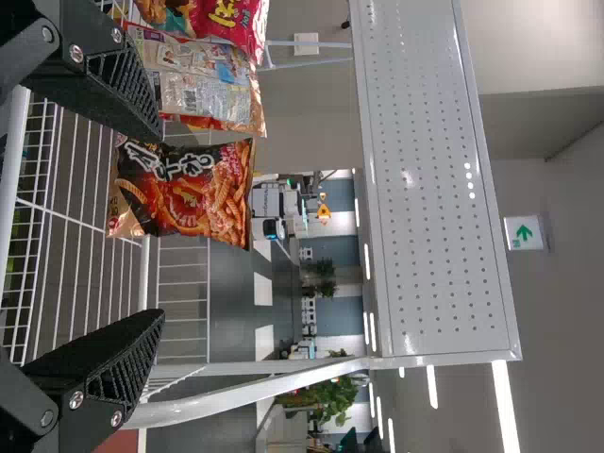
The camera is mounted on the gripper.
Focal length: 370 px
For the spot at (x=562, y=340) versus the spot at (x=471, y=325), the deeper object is the spot at (x=562, y=340).
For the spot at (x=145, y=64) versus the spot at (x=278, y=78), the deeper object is the spot at (x=278, y=78).
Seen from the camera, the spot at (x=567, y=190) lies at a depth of 2.2 meters.
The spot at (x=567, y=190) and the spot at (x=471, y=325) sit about 2.2 meters from each other.
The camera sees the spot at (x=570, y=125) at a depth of 2.0 meters.
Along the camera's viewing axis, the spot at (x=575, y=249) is 2.2 meters out.
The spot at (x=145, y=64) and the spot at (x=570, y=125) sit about 2.2 meters from each other.
